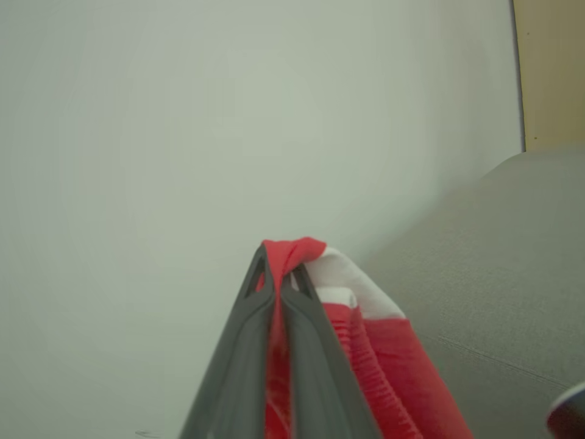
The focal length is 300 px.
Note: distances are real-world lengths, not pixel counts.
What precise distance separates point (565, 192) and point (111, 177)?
3.324ft

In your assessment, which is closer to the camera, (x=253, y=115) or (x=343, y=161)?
(x=253, y=115)

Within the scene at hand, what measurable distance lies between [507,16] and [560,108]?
0.583 meters

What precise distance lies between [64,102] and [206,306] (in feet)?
1.703

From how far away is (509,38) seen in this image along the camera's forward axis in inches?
59.07

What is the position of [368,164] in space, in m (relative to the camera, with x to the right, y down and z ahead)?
(0.252, -0.182, 0.997)

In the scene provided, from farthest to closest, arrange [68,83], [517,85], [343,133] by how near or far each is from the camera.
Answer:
[517,85]
[343,133]
[68,83]

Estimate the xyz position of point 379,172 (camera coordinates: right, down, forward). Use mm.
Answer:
(295, -160, 1029)

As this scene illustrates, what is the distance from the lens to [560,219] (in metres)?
0.597

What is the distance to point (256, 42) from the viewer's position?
0.723 metres

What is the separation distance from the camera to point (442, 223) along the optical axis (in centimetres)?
76.1

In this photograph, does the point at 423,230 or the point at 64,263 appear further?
the point at 423,230

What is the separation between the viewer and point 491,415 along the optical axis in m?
0.407

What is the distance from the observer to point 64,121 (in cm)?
52.4

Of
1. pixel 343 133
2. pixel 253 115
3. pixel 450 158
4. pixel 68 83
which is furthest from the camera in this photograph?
pixel 450 158

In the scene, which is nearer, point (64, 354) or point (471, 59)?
point (64, 354)

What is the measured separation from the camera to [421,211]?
119.0 centimetres

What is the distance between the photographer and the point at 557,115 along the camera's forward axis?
1.307m

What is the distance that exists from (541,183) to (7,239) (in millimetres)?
1210

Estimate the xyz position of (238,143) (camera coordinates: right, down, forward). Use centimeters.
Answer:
(-13.3, -18.6, 72.7)

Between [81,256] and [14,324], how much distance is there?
6.34 inches

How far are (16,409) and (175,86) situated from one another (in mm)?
706

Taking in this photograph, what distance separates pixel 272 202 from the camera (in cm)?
80.1
